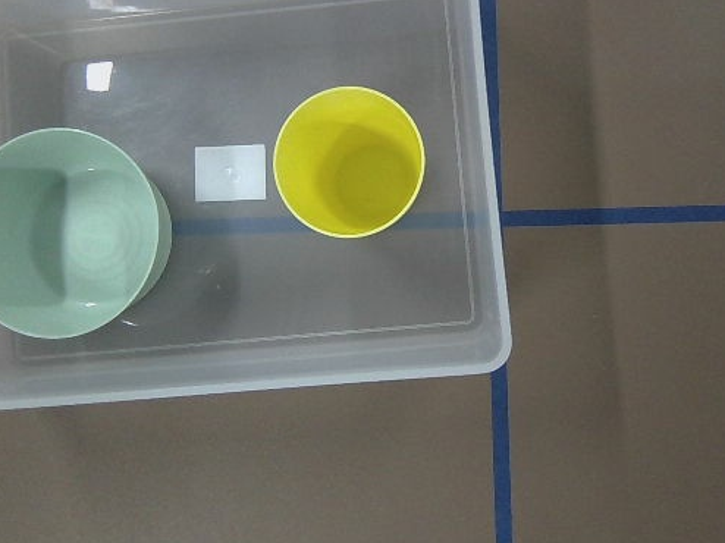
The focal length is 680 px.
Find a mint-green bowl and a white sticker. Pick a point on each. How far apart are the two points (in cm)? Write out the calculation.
Mint-green bowl: pixel (69, 220), depth ~ 42.7 cm
White sticker: pixel (229, 170), depth ~ 42.9 cm
Difference in the image plane ~ 10.5 cm
Depth difference = 42.9 - 42.7 = 0.2 cm
Straight-line distance = sqrt(difference in the image plane**2 + depth difference**2) = sqrt(10.5**2 + 0.2**2) = 10.5 cm
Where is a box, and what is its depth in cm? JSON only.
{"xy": [168, 31], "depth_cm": 43.5}
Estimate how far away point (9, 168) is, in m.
0.395
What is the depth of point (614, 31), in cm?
42.2
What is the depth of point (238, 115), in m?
0.430
